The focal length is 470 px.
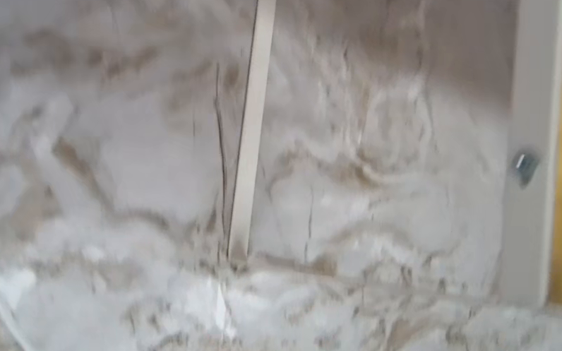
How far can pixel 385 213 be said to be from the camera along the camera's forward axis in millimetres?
333

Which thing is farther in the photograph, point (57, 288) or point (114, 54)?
point (114, 54)

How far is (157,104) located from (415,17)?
207 millimetres

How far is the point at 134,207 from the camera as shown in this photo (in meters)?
0.238

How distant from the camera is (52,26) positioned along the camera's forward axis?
220 millimetres

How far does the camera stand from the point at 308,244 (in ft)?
0.976

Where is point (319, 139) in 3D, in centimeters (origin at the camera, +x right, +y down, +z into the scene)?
(2.1, -2.0, 30.7)

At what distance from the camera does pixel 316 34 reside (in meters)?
0.311

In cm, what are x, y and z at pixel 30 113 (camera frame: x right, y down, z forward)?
(-12.1, -2.8, 21.2)

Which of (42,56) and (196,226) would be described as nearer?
(42,56)

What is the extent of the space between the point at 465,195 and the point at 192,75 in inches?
8.91

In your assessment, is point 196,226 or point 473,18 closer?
point 196,226

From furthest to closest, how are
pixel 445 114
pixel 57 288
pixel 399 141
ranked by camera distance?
pixel 445 114 > pixel 399 141 > pixel 57 288

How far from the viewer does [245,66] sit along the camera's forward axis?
28.0cm

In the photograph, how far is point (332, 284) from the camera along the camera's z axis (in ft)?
1.001

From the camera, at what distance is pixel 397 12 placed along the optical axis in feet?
1.153

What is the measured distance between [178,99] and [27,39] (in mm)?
80

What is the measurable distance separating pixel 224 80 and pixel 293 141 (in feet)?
0.183

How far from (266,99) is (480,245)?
205mm

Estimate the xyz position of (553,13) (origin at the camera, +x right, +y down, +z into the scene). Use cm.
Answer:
(7.3, -4.1, 14.7)

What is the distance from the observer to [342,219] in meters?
0.313

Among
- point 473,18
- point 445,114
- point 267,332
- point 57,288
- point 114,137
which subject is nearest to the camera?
point 57,288

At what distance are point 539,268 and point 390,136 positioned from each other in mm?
207
